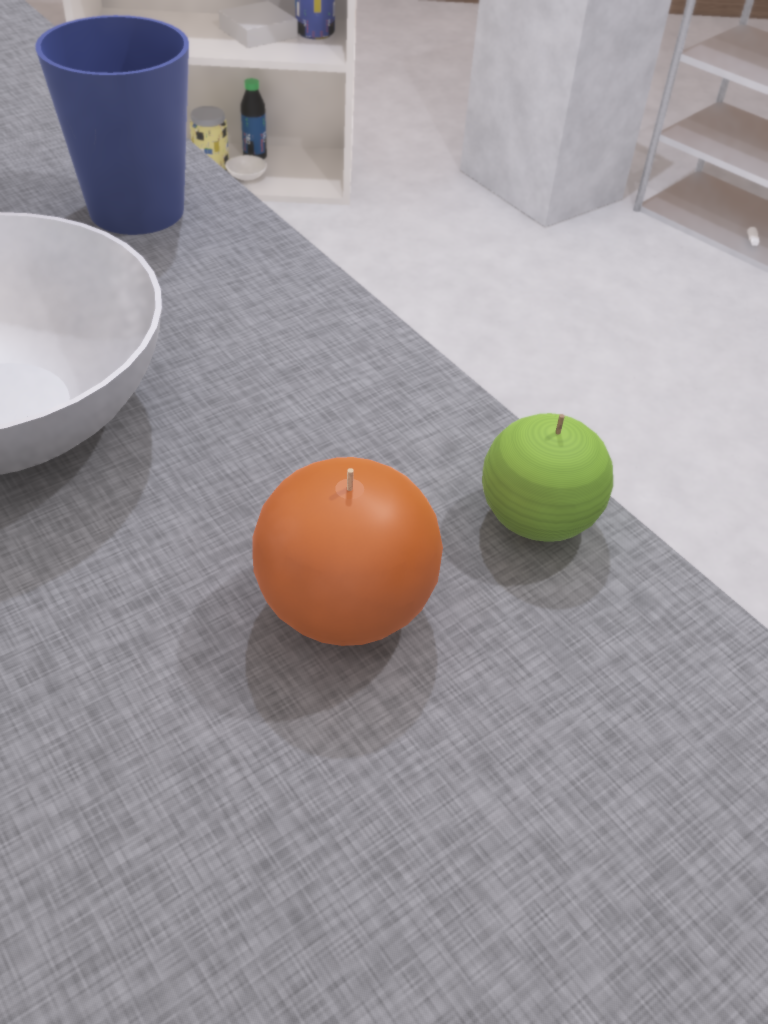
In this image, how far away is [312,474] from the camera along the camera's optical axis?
0.403m

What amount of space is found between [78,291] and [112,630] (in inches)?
8.65

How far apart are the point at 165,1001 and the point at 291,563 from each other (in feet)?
0.521

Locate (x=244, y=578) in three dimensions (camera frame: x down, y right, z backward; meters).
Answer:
(0.031, -0.065, -0.455)

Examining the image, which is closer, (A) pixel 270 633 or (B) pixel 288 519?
(B) pixel 288 519

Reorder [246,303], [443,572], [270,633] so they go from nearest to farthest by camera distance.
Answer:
[270,633]
[443,572]
[246,303]

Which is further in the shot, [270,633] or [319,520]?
[270,633]

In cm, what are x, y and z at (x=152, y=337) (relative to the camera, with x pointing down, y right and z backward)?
(-8.4, -11.2, -47.4)

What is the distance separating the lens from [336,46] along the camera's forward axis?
6.260ft

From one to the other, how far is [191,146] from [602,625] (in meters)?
0.504

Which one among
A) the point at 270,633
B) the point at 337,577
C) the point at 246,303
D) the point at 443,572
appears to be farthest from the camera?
the point at 246,303

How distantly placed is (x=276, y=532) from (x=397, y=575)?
51mm

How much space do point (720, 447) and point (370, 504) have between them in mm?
1323

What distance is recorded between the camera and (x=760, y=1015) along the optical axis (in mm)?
335

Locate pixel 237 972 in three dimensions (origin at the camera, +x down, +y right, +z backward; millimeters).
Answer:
(157, -50, -336)

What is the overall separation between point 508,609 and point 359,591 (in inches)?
3.76

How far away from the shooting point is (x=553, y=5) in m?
1.780

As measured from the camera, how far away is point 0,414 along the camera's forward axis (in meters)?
0.518

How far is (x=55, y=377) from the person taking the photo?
1.776ft

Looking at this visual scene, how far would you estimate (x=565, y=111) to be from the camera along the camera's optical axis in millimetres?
1858

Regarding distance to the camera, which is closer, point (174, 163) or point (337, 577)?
point (337, 577)

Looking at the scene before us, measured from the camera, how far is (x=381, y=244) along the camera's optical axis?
1.959 meters

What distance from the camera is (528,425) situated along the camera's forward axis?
45.6cm
